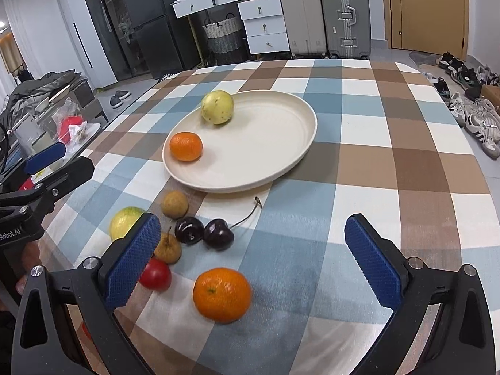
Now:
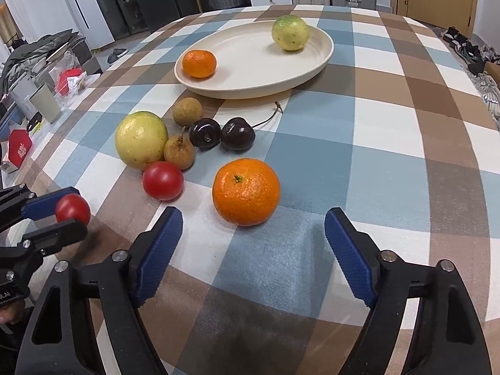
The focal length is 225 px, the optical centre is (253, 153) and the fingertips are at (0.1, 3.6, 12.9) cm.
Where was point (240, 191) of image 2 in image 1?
[214, 300]
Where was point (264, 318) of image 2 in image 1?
out of view
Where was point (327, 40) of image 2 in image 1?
[311, 119]
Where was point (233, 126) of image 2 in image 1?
[213, 228]
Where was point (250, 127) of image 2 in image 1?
[228, 230]
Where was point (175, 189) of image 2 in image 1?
[163, 283]
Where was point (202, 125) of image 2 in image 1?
[185, 225]
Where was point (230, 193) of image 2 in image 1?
[206, 301]
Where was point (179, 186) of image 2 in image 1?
[167, 280]
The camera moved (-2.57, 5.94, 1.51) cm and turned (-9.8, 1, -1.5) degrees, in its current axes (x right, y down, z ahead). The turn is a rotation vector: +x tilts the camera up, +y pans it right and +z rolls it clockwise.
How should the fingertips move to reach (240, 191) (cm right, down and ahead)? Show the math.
In image 1: (214, 300)
Lens distortion: too large to triangulate
Depth ≈ 13.8 cm
Right of the camera = (x - centre x) · depth / focal length = (240 - 253) · 13.8 / 225 = -0.8 cm
Down from the camera = (y - centre y) · depth / focal length = (191 - 153) · 13.8 / 225 = 2.3 cm
Offset = (right, down, depth) - fingertips = (-0.8, 2.3, 13.8) - (0.1, 3.6, 12.9) = (-0.9, -1.3, 0.9) cm
Would the fingertips close on that exact spot? maybe
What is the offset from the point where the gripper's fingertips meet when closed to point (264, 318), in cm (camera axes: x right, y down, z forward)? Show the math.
In image 1: out of view, so can't triangulate
Depth ≈ 11.5 cm
Right of the camera ≈ 0.7 cm
Down from the camera ≈ 10.5 cm
Offset = (right, down, depth) - fingertips = (0.7, 10.5, 11.5) - (0.1, 3.6, 12.9) = (0.6, 6.9, -1.4) cm
Would the fingertips close on that exact spot? no
